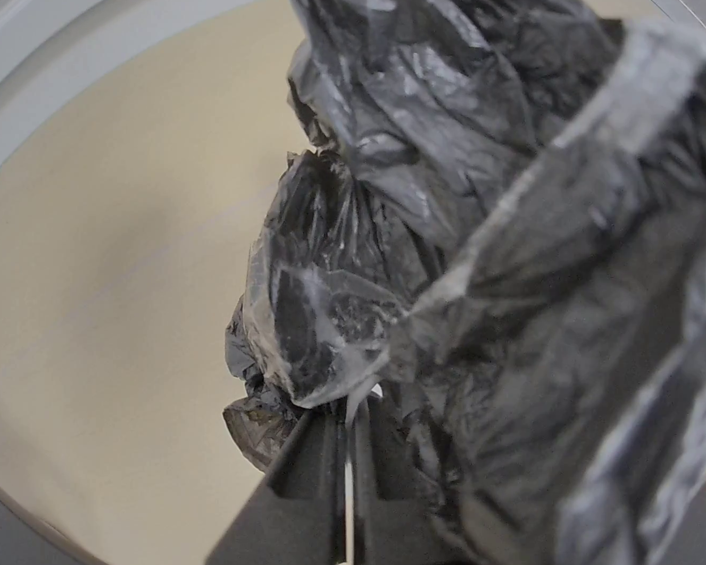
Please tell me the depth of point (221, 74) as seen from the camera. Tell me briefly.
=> 19.4 centimeters.
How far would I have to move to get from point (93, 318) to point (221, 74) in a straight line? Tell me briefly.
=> Best guess: 23.3 centimeters.
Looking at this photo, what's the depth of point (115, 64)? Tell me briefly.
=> 18.5 centimeters, roughly.
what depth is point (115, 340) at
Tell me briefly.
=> Somewhere near 15.4 centimeters.
